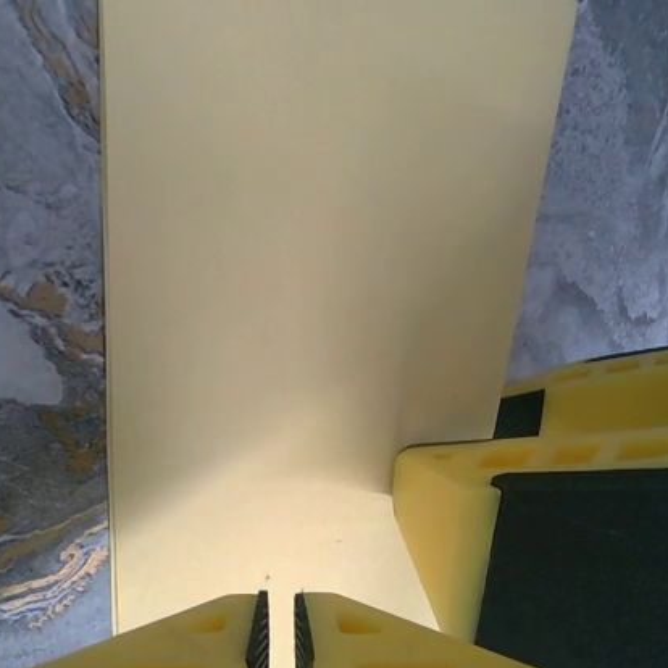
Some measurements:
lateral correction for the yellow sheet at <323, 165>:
Right by 7 mm
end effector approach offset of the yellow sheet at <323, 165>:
42 mm
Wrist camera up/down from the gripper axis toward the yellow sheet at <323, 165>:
Up
